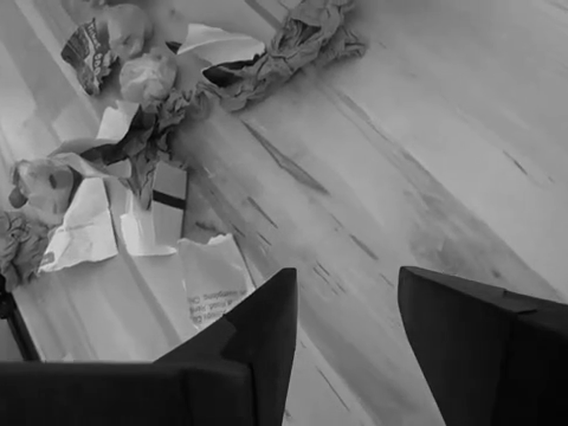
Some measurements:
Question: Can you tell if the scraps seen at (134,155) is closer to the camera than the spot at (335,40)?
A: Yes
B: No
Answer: B

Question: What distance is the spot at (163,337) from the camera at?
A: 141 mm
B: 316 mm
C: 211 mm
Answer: B

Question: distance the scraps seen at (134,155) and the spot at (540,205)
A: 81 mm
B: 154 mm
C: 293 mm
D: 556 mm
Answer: C

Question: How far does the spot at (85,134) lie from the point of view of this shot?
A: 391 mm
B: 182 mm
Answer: A

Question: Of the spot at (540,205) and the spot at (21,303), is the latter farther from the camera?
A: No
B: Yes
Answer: B

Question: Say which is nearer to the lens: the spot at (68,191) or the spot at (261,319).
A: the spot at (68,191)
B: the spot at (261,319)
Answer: B

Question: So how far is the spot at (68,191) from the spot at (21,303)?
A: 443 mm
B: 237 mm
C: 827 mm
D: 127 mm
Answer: D

